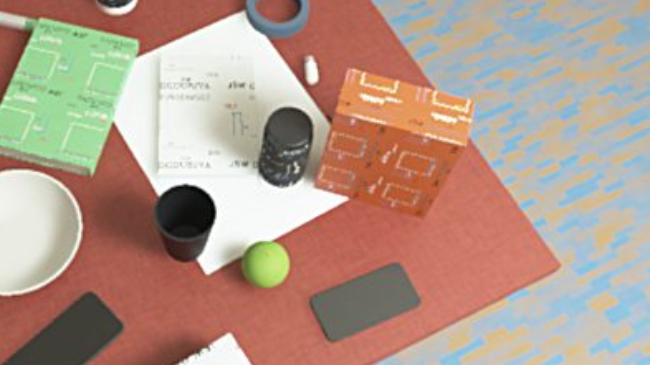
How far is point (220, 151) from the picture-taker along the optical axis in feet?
4.077

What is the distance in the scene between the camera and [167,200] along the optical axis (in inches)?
44.13

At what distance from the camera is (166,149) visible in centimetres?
123.1

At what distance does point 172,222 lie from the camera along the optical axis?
117.1cm

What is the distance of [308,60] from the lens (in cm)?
133.5

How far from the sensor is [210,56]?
131.4 centimetres

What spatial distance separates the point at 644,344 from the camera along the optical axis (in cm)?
211.1

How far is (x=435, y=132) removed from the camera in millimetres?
1067

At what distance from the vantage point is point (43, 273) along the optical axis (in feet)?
3.680

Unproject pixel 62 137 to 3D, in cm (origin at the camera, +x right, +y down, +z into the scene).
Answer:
(-37.5, -6.4, 120.2)
